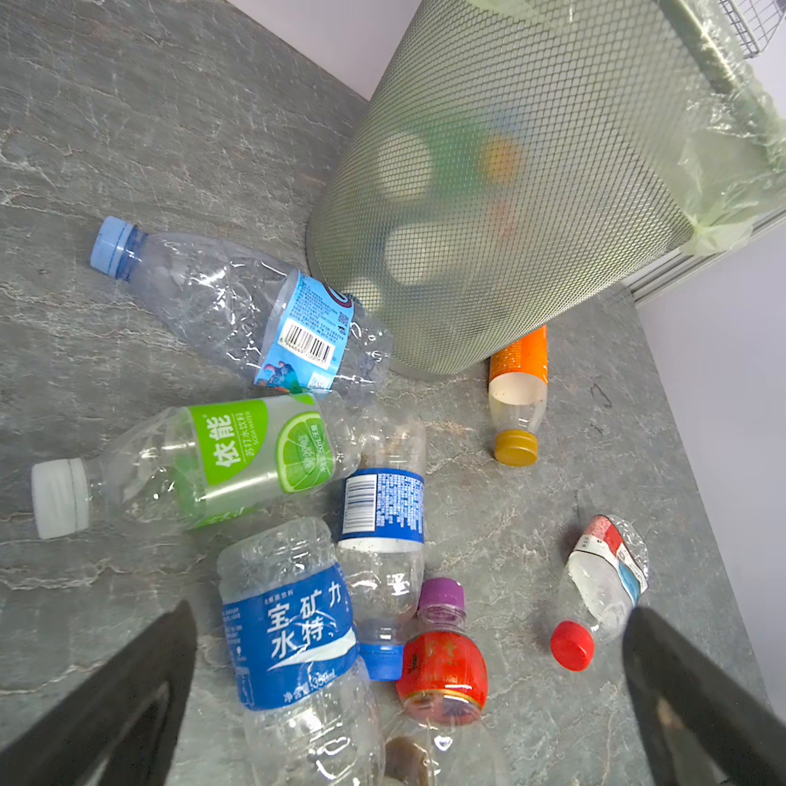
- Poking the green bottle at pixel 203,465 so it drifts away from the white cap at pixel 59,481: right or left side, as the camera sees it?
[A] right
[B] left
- B
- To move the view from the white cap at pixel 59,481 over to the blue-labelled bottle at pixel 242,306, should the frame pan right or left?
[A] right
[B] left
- A
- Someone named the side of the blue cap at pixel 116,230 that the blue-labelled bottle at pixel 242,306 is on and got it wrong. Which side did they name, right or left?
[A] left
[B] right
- A
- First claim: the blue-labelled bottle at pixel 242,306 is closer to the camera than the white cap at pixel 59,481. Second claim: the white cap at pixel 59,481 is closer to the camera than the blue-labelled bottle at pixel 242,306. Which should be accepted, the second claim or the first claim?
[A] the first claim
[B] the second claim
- B
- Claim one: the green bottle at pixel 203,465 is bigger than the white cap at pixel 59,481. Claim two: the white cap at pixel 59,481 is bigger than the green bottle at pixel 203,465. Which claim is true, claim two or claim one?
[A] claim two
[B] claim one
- B
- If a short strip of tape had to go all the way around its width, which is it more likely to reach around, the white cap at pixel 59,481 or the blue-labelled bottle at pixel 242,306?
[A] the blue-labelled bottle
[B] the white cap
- B
